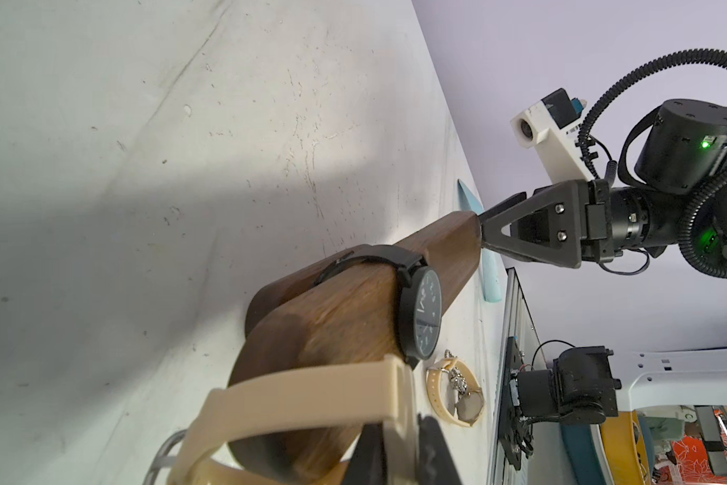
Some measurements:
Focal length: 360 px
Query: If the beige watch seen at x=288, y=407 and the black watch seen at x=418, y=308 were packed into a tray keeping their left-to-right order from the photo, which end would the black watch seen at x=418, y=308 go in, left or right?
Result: right
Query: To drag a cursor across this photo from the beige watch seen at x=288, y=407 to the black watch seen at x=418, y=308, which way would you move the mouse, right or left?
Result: right
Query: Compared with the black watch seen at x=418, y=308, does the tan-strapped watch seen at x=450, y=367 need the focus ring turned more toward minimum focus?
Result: no
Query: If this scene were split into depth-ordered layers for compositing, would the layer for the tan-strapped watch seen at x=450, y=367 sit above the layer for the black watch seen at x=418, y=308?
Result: no
